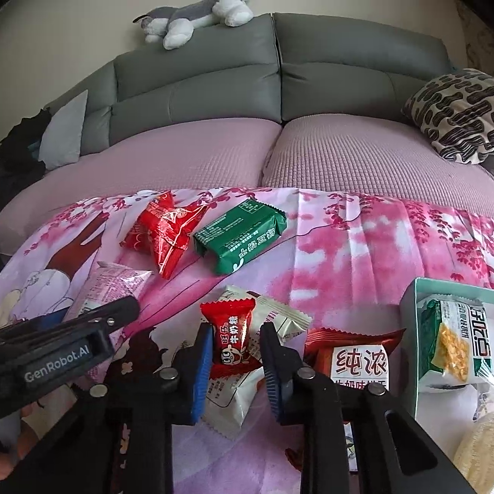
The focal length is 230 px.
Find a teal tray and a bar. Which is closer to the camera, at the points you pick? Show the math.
Teal tray: pixel (411, 304), depth ≈ 10.8 cm
Bar: pixel (239, 236), depth ≈ 17.9 cm
Depths: 10.8 < 17.9
Closer: teal tray
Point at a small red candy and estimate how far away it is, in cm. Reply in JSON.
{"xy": [232, 333], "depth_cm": 11.5}
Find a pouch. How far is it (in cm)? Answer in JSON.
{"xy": [164, 231], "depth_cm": 17.5}
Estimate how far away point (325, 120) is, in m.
0.507
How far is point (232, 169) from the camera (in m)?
0.380
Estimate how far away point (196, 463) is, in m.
0.093
